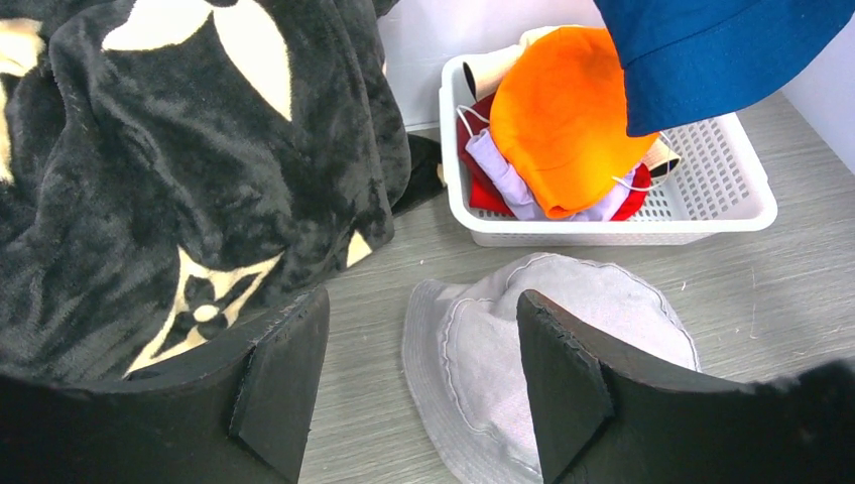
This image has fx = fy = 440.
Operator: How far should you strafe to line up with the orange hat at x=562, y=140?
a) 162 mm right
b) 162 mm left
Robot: a)
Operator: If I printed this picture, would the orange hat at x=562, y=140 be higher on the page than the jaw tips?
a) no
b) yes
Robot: b)
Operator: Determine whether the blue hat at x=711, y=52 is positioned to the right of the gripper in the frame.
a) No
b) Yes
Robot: b)
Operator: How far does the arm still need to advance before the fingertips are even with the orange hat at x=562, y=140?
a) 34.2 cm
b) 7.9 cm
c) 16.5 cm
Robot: a)
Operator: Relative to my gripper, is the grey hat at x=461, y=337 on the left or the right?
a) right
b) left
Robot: a)
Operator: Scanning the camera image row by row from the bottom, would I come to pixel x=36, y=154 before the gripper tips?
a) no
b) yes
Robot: a)
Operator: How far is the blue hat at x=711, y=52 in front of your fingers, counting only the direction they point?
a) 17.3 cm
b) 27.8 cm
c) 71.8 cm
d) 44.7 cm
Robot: a)
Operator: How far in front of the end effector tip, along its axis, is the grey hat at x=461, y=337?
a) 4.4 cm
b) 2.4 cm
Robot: a)
